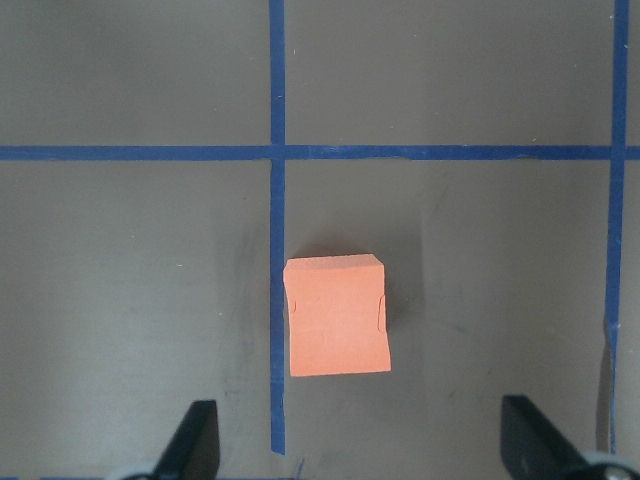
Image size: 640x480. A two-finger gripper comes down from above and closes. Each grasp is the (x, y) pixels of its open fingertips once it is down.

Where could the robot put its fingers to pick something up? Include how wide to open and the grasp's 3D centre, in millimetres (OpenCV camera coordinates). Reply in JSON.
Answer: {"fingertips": [[274, 313], [395, 305]], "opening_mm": 78, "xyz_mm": [9, 44, 297]}

